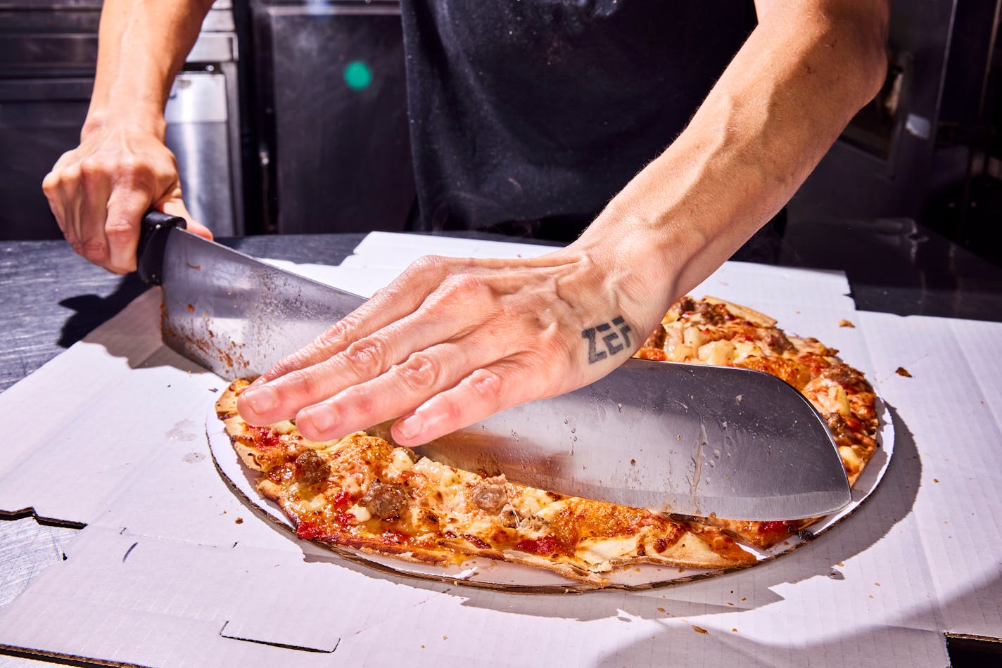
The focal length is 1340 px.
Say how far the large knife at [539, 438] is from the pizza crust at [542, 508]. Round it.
Roughly 4 cm.
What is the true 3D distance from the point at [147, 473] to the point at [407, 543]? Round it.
Roughly 15 cm.
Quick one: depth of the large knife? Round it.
Roughly 61 cm.
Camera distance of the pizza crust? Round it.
Roughly 63 cm.
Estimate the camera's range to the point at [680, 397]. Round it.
Roughly 60 cm.
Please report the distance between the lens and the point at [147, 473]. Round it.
Roughly 66 cm.
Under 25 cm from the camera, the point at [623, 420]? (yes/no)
No.
